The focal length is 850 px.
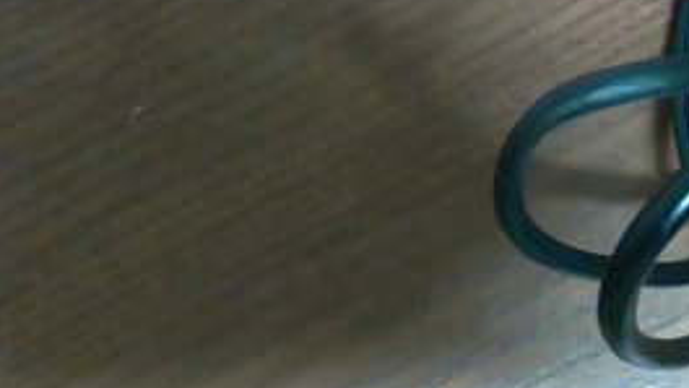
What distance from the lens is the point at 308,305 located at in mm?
170

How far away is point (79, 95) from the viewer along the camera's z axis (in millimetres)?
176

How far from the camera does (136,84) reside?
17.5 cm

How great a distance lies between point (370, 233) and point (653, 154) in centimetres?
6.0

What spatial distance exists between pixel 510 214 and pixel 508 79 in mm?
64

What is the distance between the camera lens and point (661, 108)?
6.61 inches

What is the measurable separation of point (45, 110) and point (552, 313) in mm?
104

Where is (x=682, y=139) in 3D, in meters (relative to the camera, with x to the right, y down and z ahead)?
(0.066, -0.011, 0.159)

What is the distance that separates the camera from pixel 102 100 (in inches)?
6.92

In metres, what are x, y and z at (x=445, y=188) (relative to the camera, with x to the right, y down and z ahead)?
(0.021, -0.001, 0.170)

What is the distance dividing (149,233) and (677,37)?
4.40 inches

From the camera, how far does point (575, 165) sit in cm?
16.8

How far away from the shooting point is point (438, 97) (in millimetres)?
171

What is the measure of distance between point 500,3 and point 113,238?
3.46 inches

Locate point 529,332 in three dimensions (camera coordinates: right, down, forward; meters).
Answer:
(0.037, 0.028, 0.166)

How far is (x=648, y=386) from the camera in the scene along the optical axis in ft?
0.536

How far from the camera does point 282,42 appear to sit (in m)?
0.174

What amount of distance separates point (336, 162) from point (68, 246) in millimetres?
52
